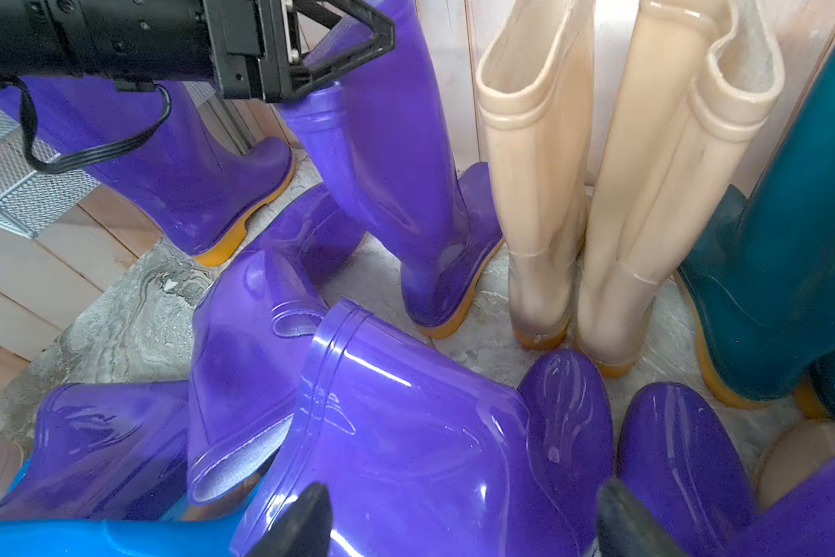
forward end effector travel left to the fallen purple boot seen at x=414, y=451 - 8.2 centimetres.
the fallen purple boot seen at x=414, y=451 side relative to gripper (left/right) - Left.
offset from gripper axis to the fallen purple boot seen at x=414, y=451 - Left by 2.9 centimetres and down by 7.6 centimetres.
